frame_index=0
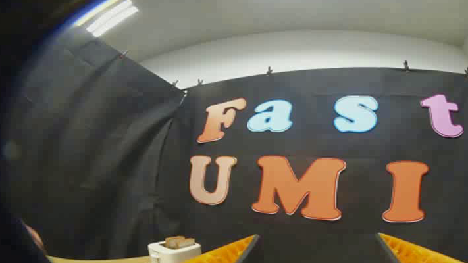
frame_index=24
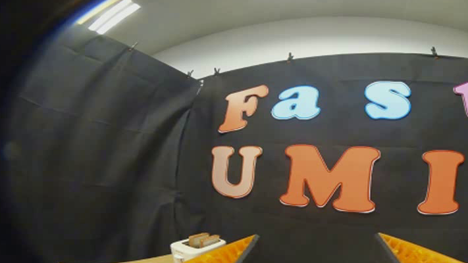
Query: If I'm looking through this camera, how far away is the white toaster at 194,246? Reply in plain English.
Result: The white toaster at 194,246 sits about 637 millimeters away.
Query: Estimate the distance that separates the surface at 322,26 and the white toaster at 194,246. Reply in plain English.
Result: ~1637 millimeters
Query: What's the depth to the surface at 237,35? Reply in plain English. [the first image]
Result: Its depth is about 1776 millimeters.
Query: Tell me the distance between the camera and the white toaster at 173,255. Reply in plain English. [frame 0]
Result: 592 millimeters, roughly.
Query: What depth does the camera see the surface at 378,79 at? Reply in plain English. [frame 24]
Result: About 631 millimeters.
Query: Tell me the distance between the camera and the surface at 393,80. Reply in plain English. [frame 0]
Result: It's about 663 millimeters away.
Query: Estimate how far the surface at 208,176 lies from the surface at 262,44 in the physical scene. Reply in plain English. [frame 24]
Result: About 1132 millimeters, straight-line.
